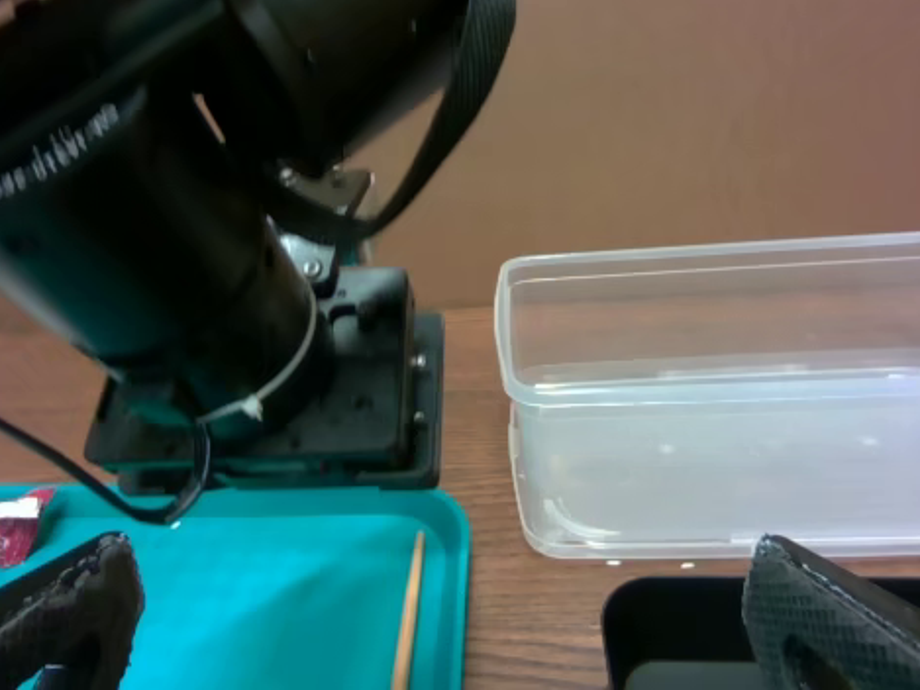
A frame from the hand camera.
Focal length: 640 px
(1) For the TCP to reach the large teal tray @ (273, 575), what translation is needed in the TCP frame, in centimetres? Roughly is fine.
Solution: 9 centimeters to the left, 19 centimeters down, 19 centimeters forward
